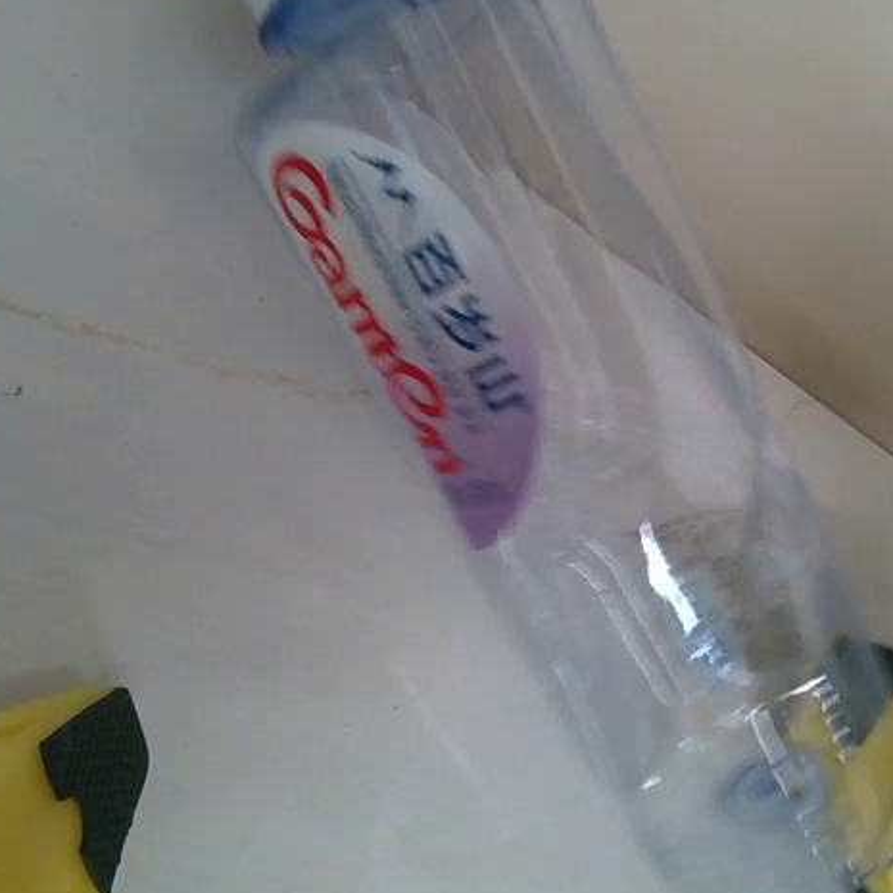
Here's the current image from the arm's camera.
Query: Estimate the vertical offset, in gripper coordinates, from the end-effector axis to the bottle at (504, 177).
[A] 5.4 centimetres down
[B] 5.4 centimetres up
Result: [B] 5.4 centimetres up
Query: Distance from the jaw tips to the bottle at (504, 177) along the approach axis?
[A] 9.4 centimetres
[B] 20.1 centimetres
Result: [A] 9.4 centimetres
